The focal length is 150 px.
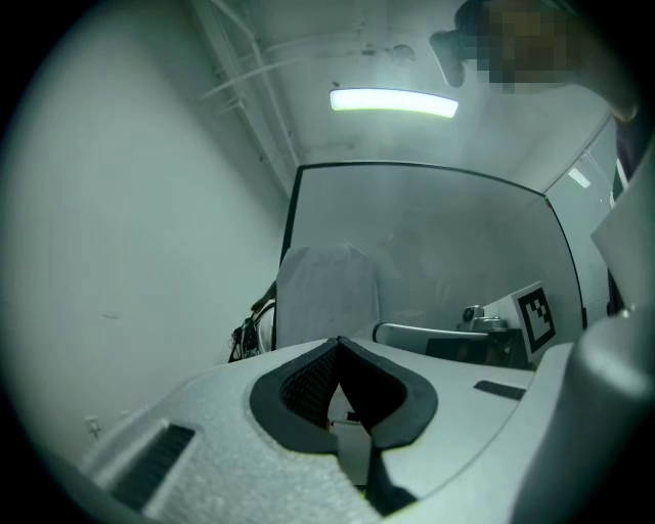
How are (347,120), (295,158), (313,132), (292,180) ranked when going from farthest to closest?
(292,180)
(295,158)
(313,132)
(347,120)

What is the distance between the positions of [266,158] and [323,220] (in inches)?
95.84

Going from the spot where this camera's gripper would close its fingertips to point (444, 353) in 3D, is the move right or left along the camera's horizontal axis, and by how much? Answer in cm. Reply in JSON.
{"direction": "right", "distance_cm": 8.5}

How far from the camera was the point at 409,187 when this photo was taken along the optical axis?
1.270 feet

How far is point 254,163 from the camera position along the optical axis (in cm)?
190.7

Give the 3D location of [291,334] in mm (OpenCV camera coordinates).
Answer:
(-79, 145, 291)

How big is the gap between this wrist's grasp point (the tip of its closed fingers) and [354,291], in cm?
19.6

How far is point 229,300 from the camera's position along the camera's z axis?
4.865 ft

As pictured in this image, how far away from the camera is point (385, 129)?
64.95 inches

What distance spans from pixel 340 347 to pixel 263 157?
9.074 feet

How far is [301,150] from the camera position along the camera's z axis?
204.5cm

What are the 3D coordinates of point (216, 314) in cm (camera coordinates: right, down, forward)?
(-111.8, 51.8, 128.1)

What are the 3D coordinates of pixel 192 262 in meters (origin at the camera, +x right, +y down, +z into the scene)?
(-1.192, 0.003, 1.087)

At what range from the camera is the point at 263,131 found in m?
1.516

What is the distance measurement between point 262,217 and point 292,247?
6.917 feet

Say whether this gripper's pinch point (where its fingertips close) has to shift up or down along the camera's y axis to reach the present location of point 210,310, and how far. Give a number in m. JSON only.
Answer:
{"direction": "down", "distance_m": 0.408}

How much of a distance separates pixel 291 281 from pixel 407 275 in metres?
0.248

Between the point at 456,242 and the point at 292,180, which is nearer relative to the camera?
the point at 456,242

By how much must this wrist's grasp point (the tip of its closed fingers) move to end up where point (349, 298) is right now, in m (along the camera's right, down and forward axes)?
(0.030, 0.018, 0.190)

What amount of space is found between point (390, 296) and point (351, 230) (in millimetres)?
171

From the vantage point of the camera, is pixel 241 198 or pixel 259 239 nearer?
pixel 241 198

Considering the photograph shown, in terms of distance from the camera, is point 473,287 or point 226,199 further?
point 226,199

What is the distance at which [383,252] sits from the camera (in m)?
0.331

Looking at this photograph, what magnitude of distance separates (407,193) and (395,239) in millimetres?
157

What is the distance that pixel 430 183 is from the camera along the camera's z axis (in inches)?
15.23

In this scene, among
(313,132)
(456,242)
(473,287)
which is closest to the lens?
(473,287)

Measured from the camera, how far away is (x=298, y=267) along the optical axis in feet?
1.070
